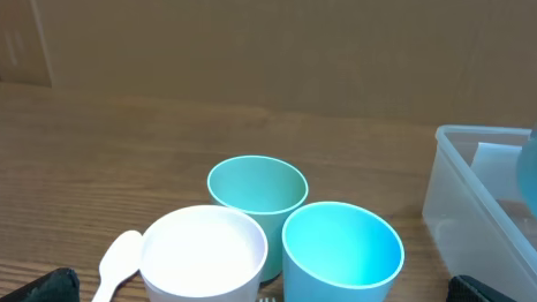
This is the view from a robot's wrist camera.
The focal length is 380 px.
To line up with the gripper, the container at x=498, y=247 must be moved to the left in this image.
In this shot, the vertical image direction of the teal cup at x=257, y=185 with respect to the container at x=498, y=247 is up.
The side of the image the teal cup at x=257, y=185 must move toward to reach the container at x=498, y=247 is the right.
